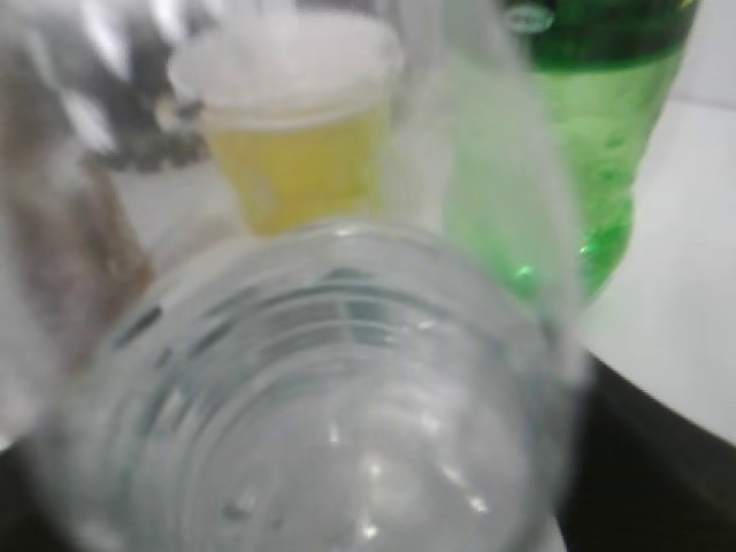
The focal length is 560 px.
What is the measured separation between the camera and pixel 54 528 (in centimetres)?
6.1

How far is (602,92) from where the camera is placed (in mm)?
127

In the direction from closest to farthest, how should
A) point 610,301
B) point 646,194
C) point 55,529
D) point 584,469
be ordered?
point 55,529
point 584,469
point 610,301
point 646,194

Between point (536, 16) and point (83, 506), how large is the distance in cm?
11.6

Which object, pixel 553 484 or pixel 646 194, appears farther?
pixel 646 194

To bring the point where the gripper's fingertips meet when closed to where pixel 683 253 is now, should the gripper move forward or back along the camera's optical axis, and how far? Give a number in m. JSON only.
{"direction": "forward", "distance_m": 0.072}

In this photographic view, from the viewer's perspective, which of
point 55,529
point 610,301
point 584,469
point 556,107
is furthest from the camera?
point 610,301

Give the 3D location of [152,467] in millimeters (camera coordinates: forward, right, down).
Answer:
(88, -34, 33)

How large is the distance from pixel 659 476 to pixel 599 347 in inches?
4.01

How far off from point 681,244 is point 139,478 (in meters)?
0.18

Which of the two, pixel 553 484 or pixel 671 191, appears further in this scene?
pixel 671 191

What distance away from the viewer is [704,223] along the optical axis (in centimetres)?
20.4

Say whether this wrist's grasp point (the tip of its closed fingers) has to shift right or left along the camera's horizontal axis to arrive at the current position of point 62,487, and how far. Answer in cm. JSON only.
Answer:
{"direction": "left", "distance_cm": 3.6}

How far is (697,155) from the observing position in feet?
0.78

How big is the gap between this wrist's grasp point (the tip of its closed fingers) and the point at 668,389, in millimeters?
88

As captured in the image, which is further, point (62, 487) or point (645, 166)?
point (645, 166)

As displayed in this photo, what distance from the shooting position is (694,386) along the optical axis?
0.15 meters

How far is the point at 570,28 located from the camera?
0.12 m

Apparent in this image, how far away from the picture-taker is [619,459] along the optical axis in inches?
2.90

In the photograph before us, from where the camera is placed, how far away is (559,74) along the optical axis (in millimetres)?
125

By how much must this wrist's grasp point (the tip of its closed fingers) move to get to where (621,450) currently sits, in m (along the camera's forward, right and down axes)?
(-0.046, 0.034, 0.000)

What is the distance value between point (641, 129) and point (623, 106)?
0.041 feet

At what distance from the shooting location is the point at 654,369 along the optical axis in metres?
0.16

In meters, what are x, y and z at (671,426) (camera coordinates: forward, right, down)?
(0.082, 0.043, 0.025)

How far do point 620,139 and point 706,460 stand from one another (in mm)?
88

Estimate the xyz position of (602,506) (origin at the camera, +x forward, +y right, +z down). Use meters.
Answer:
(0.078, 0.032, 0.035)
